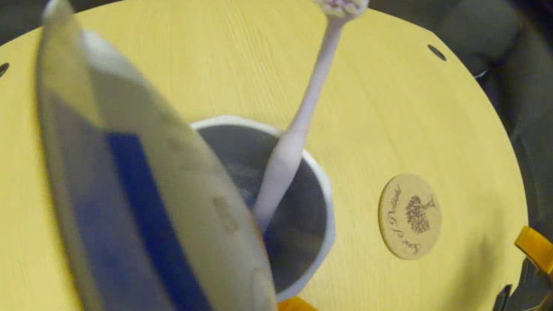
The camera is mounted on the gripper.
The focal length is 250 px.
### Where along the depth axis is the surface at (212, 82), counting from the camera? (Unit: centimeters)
roughly 24.4 centimeters

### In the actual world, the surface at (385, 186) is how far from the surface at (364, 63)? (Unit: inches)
roughly 8.2 inches

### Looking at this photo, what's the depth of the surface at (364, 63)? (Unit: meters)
roughly 0.319 meters

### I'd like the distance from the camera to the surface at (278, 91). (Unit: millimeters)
roughly 256 millimeters

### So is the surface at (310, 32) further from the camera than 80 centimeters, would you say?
no

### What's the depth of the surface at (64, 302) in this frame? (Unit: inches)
roughly 4.2 inches

